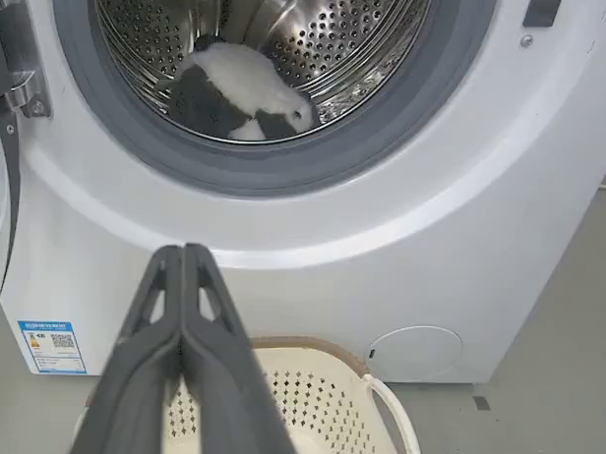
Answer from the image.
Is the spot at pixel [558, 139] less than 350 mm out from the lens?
No.
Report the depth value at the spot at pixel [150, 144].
About 428 mm.
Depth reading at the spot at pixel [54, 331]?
The depth is 542 mm.
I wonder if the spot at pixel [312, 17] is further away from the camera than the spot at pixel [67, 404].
Yes.
